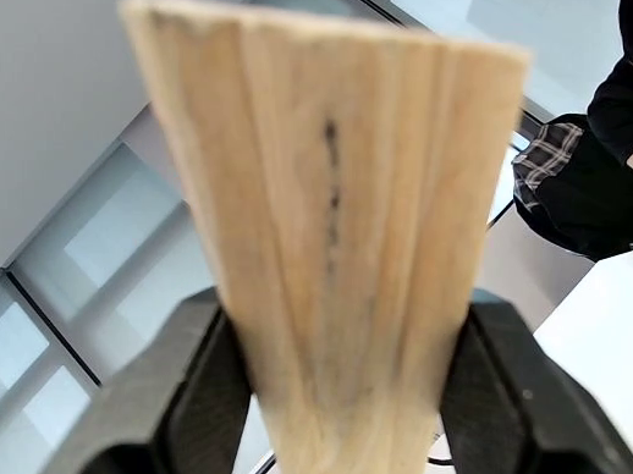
Estimate depth: the surface at column 323, row 450. Measure in inches. A rough figure will do. 3 inches.
Estimate how far from the lens the surface at column 324, row 332 is. Measure in inches. A rough figure will do. 3 inches.
Give the depth of the surface at column 296, row 412 relative to the camera. Measure in inches. A rough figure will do. I'd estimate 3 inches.
camera to the surface at column 425, row 408 distance pls
Measure in inches. A rough figure will do. 3 inches, roughly.
The leg at column 328, row 270 and the surface at column 323, row 450: distance? Measure in inches. A rough figure will do. That's roughly 2 inches.
